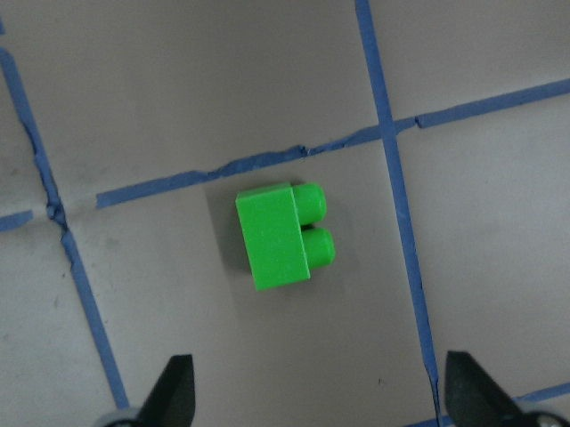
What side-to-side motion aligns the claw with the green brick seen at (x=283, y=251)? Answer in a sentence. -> Centering the tool tip on the green brick seen at (x=283, y=251) calls for a sideways translation of 14 mm to the left.
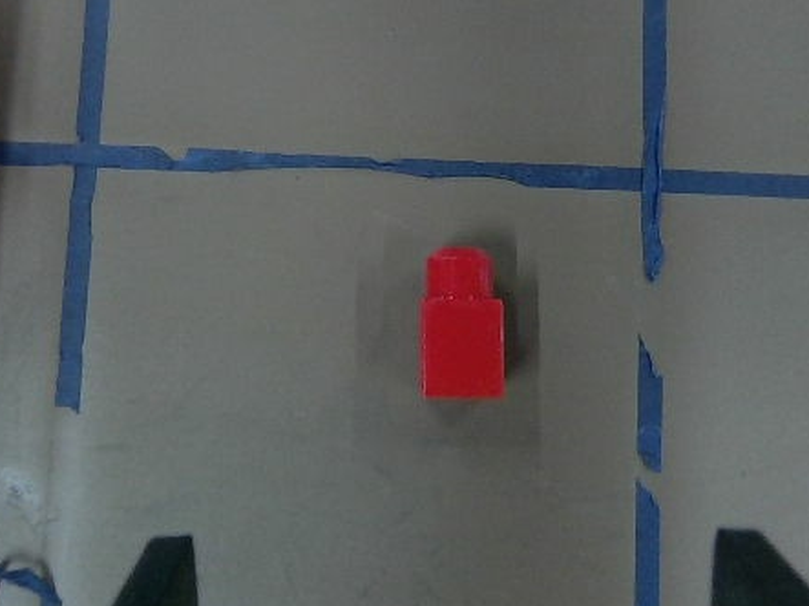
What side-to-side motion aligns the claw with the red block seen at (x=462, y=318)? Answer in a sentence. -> Centering the tool tip on the red block seen at (x=462, y=318) calls for a sideways translation of 16 mm to the right.
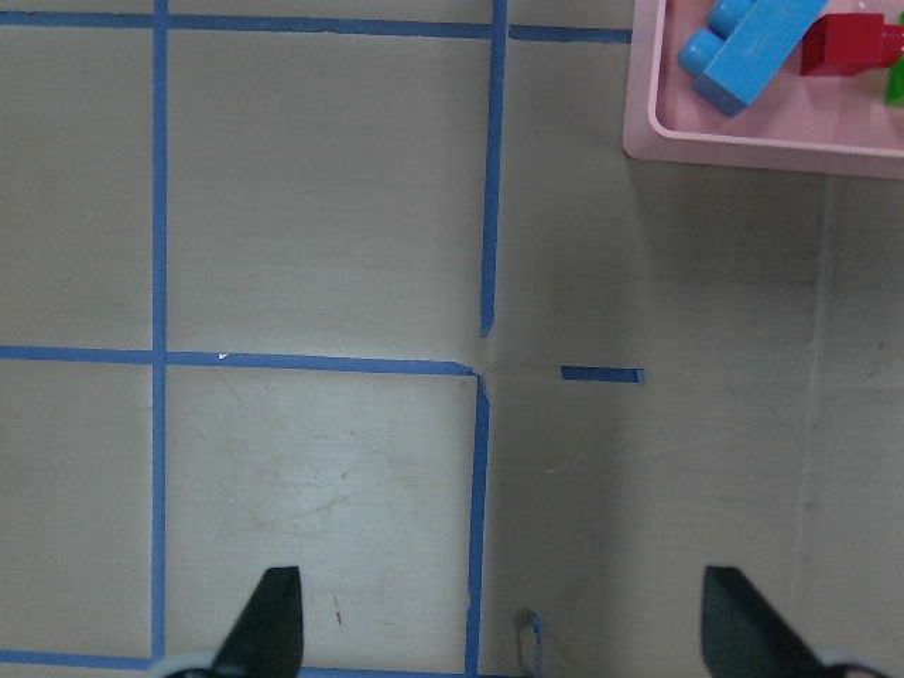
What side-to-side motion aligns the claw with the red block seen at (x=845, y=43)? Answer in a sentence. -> Centering the tool tip on the red block seen at (x=845, y=43) calls for a sideways translation of 237 mm to the right.
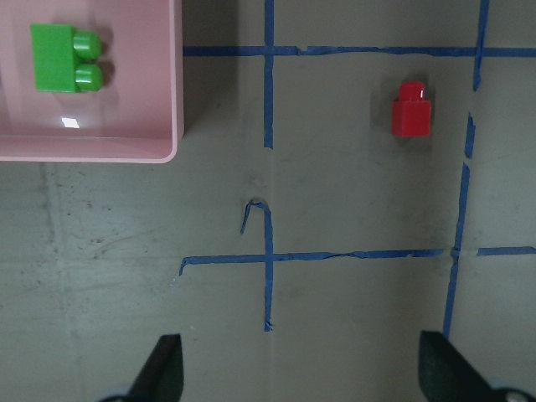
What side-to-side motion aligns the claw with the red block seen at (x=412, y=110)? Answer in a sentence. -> Centering the tool tip on the red block seen at (x=412, y=110) calls for a sideways translation of 139 mm to the right.
